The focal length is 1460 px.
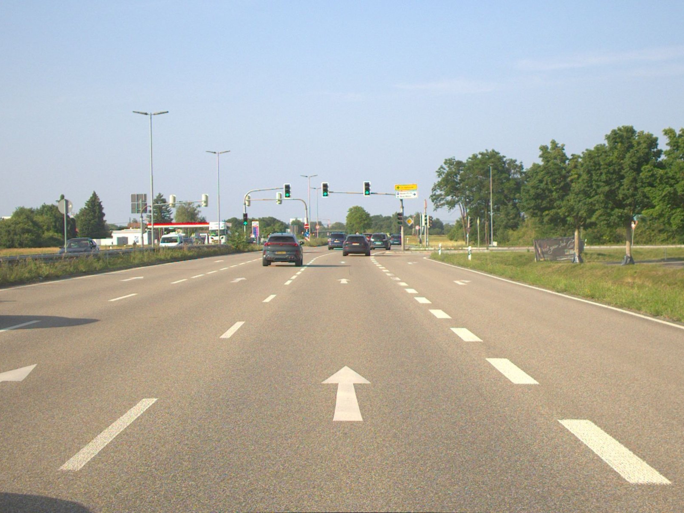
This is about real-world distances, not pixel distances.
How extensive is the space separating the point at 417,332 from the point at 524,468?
13.0 m

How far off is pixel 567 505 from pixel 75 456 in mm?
3503

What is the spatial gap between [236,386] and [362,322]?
10628 mm

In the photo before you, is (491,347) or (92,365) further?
(491,347)

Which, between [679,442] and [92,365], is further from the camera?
[92,365]

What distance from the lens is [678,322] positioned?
25565mm

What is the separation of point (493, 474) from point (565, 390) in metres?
5.08

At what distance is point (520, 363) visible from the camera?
55.6ft

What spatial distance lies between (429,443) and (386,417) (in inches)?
58.0

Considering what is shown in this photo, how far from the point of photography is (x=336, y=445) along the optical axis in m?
10.5

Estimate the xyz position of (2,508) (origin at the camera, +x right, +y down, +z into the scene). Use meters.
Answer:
(-1.85, 1.36, 7.99)

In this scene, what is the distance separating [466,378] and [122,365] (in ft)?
13.0

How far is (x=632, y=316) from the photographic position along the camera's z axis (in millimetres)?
27106

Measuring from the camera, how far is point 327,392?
13.8 metres

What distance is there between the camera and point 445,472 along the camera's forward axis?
938 centimetres

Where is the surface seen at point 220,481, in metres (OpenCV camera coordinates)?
(-0.74, 1.37, 8.96)

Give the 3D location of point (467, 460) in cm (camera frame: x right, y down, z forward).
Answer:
(83, 134, 969)

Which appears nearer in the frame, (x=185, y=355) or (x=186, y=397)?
(x=186, y=397)

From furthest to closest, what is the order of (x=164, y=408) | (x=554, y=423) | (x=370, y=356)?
(x=370, y=356), (x=164, y=408), (x=554, y=423)

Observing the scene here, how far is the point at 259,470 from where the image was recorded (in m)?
9.37

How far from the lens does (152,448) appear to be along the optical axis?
10290 mm

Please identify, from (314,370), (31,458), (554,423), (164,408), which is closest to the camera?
(31,458)

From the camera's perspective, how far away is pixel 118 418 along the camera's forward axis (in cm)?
1189
